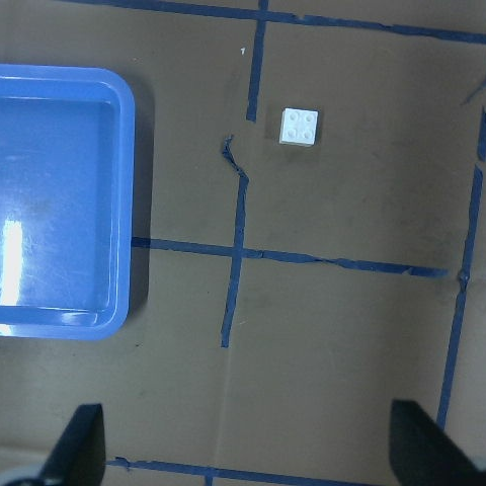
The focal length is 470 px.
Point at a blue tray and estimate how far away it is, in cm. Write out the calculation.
Pixel: (8, 159)
Edge pixels: (1, 334), (9, 65)
Apparent span = sqrt((9 - 1)^2 + (334 - 65)^2) = 269 px
Actual span: about 25.9 cm
Distance = focal length * actual span / apparent span = 470 * 25.9 / 269 = 45.3 cm
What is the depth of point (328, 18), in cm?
46.9
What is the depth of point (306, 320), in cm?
49.3
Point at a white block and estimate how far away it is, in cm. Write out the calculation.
Pixel: (299, 122)
Edge pixels: (282, 125), (316, 129)
Apparent span = sqrt((316 - 282)^2 + (129 - 125)^2) = 34 px
Actual span: about 3.4 cm
Distance = focal length * actual span / apparent span = 470 * 3.4 / 34 = 47.0 cm
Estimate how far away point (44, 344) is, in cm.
49.7
